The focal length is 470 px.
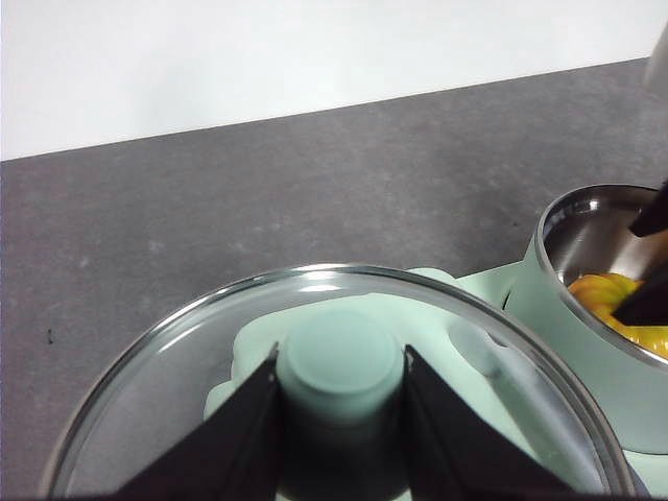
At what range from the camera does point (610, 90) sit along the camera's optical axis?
744 millimetres

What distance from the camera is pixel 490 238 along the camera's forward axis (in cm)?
50.0

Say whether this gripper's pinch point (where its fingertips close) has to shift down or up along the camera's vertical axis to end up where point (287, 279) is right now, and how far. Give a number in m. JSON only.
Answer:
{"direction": "up", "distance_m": 0.019}

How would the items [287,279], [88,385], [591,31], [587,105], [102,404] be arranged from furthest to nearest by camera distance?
1. [591,31]
2. [587,105]
3. [88,385]
4. [287,279]
5. [102,404]

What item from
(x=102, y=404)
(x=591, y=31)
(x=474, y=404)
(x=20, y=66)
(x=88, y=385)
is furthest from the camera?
(x=591, y=31)

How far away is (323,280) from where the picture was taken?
0.592 ft

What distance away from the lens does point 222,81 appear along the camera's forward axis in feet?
1.932

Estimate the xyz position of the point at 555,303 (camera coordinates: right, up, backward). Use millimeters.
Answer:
(124, -30, -275)

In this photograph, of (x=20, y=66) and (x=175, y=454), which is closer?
(x=175, y=454)

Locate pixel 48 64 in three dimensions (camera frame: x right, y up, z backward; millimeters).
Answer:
(-309, 197, -501)

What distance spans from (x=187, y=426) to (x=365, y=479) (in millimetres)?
140

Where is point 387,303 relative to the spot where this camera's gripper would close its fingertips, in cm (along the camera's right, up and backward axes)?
(1.7, 0.9, -6.1)

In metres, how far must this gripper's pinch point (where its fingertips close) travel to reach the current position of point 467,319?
0.068

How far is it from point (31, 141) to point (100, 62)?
0.128 metres

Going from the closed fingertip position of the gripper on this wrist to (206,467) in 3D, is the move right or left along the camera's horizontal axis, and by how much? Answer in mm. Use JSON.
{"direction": "left", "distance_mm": 24}

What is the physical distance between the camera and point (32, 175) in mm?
534

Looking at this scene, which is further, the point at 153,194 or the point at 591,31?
the point at 591,31

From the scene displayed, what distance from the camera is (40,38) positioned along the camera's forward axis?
1.577 feet

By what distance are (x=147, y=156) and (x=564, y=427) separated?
54.3 cm

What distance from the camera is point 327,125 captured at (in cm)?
64.0

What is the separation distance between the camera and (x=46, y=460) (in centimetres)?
32.2

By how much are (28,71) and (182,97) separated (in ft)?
0.518

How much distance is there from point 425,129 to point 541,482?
60.4 centimetres

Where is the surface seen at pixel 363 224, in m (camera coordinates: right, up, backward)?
(0.023, 0.028, -0.504)

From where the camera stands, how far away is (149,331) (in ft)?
0.555

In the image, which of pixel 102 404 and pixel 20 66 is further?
pixel 20 66

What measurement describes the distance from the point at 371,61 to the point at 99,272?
0.435m
